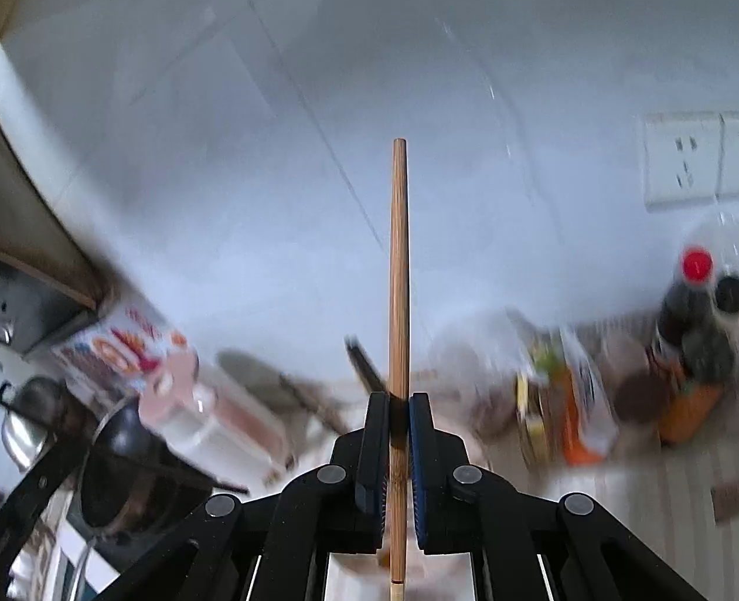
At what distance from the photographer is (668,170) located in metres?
0.22

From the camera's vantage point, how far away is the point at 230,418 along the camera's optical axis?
39.5 cm

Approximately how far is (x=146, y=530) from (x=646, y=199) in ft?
2.87

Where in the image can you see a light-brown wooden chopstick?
(399, 276)

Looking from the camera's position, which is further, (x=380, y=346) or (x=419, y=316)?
(x=380, y=346)

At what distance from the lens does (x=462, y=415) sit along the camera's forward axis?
47.1cm

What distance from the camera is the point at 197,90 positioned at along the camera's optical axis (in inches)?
10.07

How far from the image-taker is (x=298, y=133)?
281 mm

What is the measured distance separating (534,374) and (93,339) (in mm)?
866

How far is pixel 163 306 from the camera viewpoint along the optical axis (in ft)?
1.64

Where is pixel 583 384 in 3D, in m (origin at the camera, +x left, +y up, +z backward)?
(-0.189, -0.074, -0.274)

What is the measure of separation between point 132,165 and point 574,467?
0.62m

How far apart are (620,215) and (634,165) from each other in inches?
2.13

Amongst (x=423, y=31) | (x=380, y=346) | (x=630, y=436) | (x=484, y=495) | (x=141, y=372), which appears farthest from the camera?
(x=141, y=372)

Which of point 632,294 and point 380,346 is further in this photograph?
point 380,346

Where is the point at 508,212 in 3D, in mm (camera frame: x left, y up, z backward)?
(-123, 80, -301)

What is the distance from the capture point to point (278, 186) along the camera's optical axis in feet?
1.06

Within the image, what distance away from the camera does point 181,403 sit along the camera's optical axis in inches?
15.66
